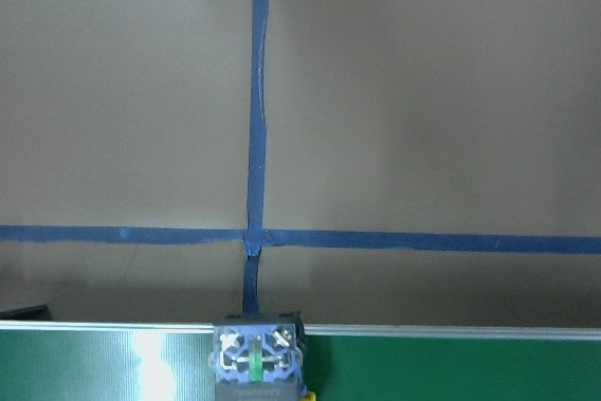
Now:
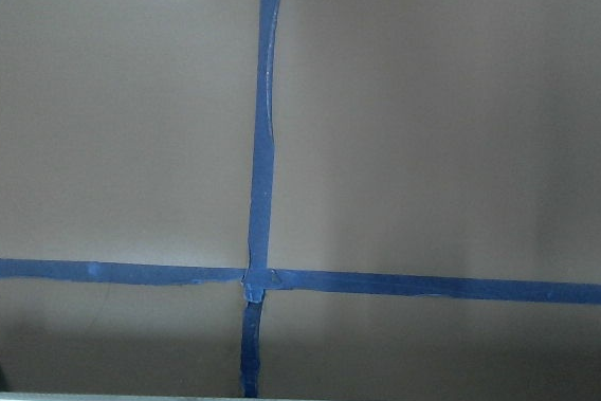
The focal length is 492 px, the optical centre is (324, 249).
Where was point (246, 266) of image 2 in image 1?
[245, 227]
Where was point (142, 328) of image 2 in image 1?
[163, 280]
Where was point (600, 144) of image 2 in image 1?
[536, 118]
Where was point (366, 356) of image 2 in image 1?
[345, 299]
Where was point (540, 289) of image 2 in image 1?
[489, 240]
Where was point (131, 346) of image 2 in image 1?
[155, 295]
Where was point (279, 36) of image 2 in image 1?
[268, 40]
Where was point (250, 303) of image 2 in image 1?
[249, 257]
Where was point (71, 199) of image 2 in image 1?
[105, 177]
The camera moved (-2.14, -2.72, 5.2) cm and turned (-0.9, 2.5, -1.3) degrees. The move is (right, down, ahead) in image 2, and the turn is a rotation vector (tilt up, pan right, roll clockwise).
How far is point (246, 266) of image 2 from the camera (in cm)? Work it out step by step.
In image 1: (245, 227)
Lens distortion: small
Corrected for the turn = (245, 227) rotated by (0.9, -2.5, 1.3) degrees = (223, 217)
Disparity in y = 217 - 266 = -49 px
Pixels from centre = 217 - 249 = -32 px
Depth = (focal length * move down - pixels from centre * move ahead) / disparity = (492 * (-2.72) - (-32) * 5.2) / (-49) = (-1338.24 - (-166.4)) / (-49) = -1171.84 / (-49) = 23.9 cm
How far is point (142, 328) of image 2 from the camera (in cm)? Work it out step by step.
In image 1: (163, 280)
Lens distortion: small
Corrected for the turn = (163, 280) rotated by (0.9, -2.5, 1.3) degrees = (138, 269)
Disparity in y = 269 - 328 = -59 px
Pixels from centre = 269 - 249 = 20 px
Depth = (focal length * move down - pixels from centre * move ahead) / disparity = (492 * (-2.72) - 20 * 5.2) / (-59) = (-1338.24 - 104) / (-59) = -1442.24 / (-59) = 24.4 cm
